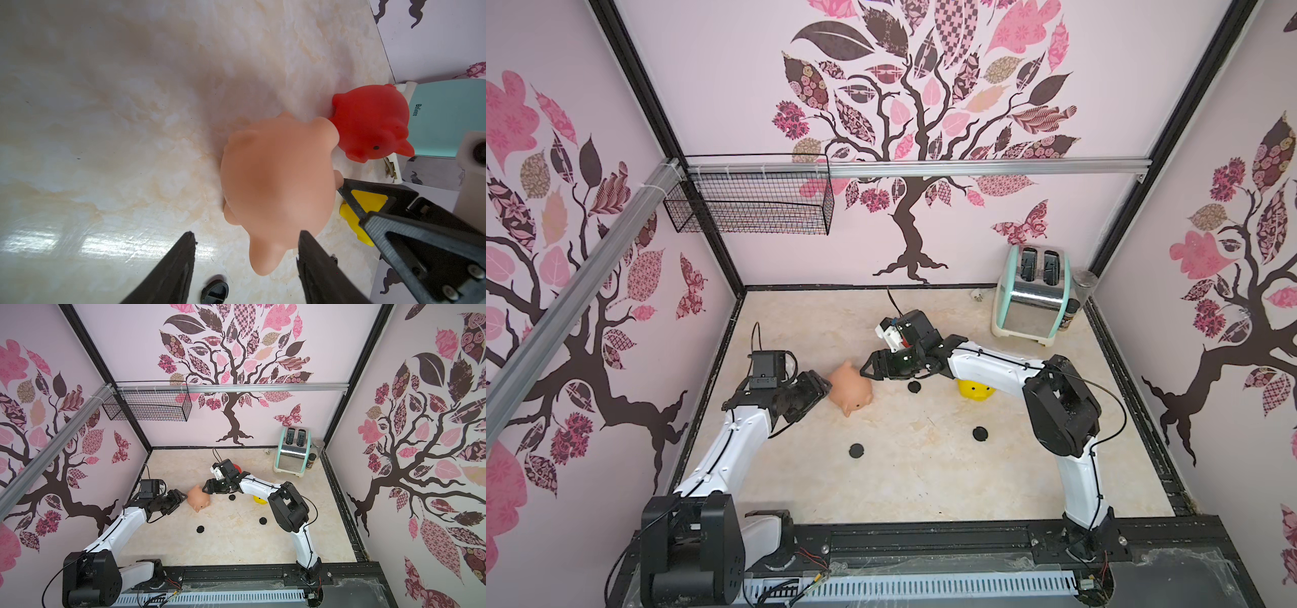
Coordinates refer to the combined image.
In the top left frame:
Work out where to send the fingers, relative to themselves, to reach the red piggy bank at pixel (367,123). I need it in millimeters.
I'd say 180 mm to the right, 2 mm up and 173 mm forward.
